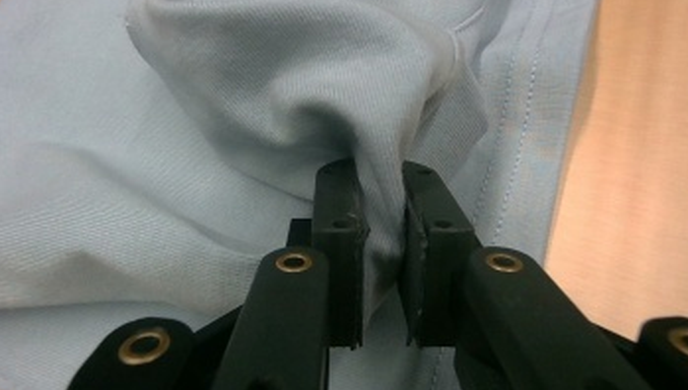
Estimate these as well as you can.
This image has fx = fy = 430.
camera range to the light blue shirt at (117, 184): 14.2cm
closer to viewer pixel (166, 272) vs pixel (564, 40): pixel (166, 272)
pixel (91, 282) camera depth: 12.5cm
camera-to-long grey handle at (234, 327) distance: not in view
